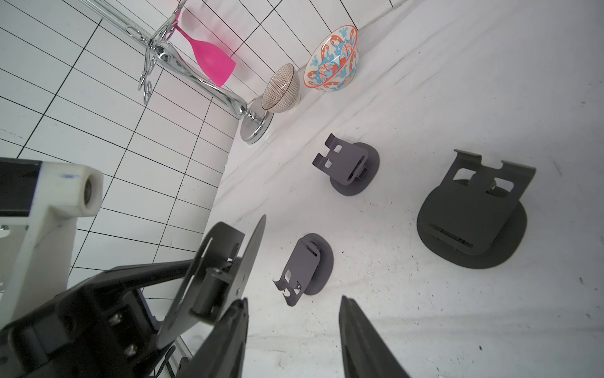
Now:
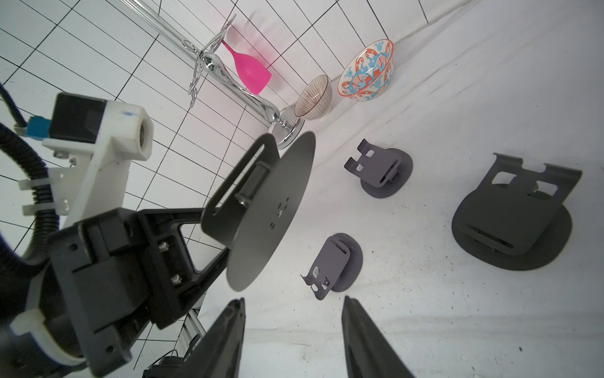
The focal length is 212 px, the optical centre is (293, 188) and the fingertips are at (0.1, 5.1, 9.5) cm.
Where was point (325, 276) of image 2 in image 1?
[297, 280]
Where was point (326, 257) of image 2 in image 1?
[297, 260]
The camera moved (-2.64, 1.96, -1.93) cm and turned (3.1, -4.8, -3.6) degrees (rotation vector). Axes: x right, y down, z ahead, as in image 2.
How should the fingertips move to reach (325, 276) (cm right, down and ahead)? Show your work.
In image 1: (297, 280)
Lens distortion: small
With the camera's turn undone = (297, 280) rotated by (-3.1, 4.8, 3.6) degrees = (309, 295)
Shift in y = 295 - 276 = 19 px
Pixels from centre = 295 - 188 = 107 px
Depth = (focal length × move down - pixels from centre × move ahead) / shift = (212 × 1.96 - 107 × (-1.93)) / 19 = (415.52 - (-206.51)) / 19 = 622.03 / 19 = 32.7 cm
Right of the camera ≈ 5.0 cm
Down from the camera ≈ 12.6 cm
From the fingertips = (right, down, depth) - fingertips = (5.0, 12.6, 32.7) - (0.1, 5.1, 9.5) = (4.9, 7.5, 23.2) cm
Between the fingers? no
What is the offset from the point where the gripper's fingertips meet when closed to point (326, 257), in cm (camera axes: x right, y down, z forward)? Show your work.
In image 1: (297, 260)
Lens distortion: small
With the camera's turn undone = (297, 260) rotated by (-3.1, 4.8, 3.6) degrees = (310, 274)
Shift in y = 274 - 257 = 17 px
Pixels from centre = 274 - 188 = 86 px
Depth = (focal length × move down - pixels from centre × move ahead) / shift = (212 × 1.96 - 86 × (-1.93)) / 17 = (415.52 - (-165.98)) / 17 = 581.5 / 17 = 34.2 cm
Right of the camera ≈ 5.3 cm
Down from the camera ≈ 10.3 cm
From the fingertips = (right, down, depth) - fingertips = (5.3, 10.3, 34.2) - (0.1, 5.1, 9.5) = (5.2, 5.2, 24.7) cm
Between the fingers? no
